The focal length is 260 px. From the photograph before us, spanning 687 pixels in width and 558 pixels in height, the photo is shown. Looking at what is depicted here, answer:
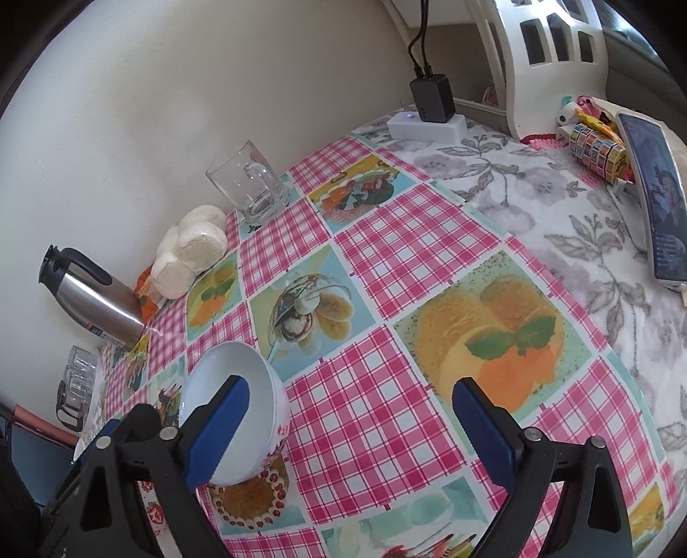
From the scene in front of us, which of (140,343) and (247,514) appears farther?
(140,343)

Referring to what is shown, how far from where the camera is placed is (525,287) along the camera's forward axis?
16.9 cm

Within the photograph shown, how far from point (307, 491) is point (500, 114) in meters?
0.53

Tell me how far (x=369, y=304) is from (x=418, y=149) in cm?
24.1

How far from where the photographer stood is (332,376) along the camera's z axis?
20.5 cm

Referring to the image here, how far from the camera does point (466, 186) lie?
244 mm

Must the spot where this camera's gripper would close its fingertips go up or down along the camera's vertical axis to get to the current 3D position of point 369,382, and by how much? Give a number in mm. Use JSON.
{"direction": "down", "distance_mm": 23}

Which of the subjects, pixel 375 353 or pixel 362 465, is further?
pixel 375 353

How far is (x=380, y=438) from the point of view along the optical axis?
6.53 inches

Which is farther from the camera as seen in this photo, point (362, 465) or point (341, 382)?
point (341, 382)

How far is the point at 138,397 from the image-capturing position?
32.0cm

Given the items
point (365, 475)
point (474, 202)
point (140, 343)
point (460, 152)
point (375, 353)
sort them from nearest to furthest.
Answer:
point (365, 475)
point (375, 353)
point (474, 202)
point (460, 152)
point (140, 343)

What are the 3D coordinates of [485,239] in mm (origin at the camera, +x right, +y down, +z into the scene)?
(120, -55, 204)

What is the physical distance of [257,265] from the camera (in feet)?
1.03

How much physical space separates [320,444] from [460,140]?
38.6 cm

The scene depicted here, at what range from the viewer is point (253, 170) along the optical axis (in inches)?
11.86

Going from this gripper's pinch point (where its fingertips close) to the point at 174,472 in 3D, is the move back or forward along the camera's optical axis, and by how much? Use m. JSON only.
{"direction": "back", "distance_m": 0.083}

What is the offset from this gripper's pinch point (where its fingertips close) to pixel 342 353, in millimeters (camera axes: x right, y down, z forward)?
(-6, 5, 81)

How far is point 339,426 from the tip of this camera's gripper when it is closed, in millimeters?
78

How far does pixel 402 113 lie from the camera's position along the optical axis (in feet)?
1.08

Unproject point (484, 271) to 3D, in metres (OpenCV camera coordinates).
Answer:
(0.110, -0.025, 0.191)

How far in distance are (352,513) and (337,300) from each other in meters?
0.18

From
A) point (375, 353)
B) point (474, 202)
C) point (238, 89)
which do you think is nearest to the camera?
point (375, 353)

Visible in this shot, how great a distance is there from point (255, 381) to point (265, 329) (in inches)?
2.99

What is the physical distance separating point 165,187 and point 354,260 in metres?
0.43

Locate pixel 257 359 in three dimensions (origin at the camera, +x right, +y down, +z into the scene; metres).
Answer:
(-0.066, 0.042, 0.181)

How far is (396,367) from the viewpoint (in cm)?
18.7
